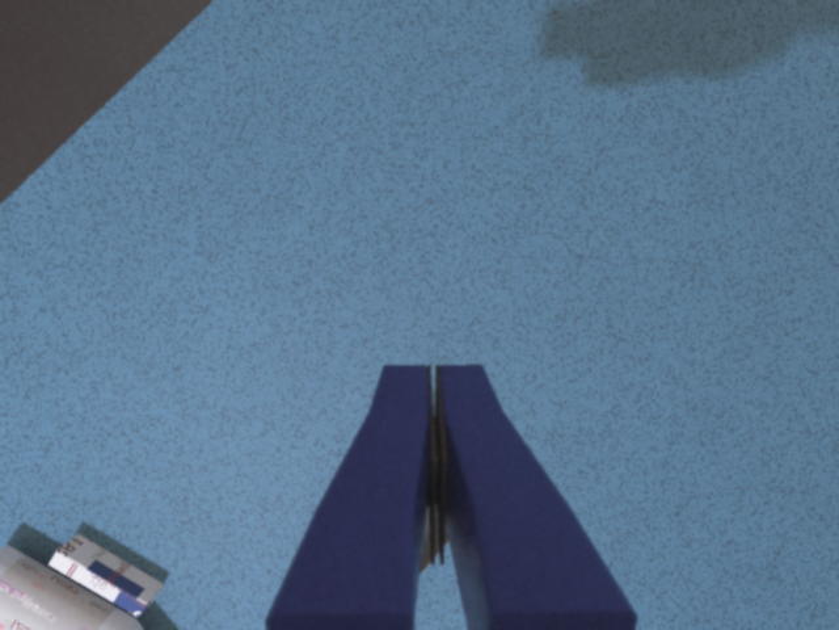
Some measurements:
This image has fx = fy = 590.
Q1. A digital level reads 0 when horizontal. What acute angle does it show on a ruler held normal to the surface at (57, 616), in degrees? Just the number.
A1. 46

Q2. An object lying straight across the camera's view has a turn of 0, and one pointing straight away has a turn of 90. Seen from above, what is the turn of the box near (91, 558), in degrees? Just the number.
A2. 32

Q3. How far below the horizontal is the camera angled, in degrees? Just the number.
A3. 87

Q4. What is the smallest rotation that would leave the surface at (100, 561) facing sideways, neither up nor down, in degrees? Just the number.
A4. 0

